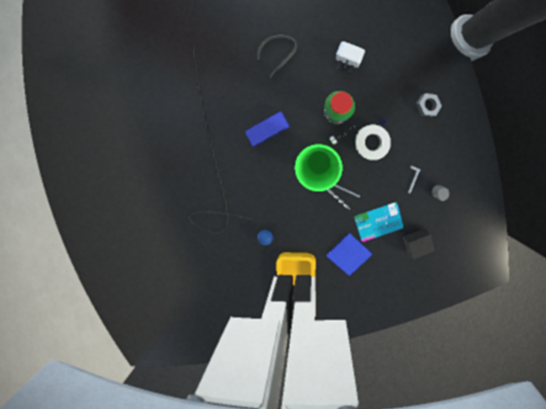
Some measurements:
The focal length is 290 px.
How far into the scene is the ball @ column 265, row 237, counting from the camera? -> That's 533 mm.
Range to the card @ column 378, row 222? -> Roughly 519 mm from the viewpoint.
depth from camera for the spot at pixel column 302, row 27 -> The camera is 462 mm from the spot at pixel column 302, row 27.
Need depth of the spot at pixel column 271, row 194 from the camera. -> It's 541 mm away.
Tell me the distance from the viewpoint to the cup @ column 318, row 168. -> Maybe 512 mm.
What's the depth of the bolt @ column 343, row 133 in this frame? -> It's 485 mm away.
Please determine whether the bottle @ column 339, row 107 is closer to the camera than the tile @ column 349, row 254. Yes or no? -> yes
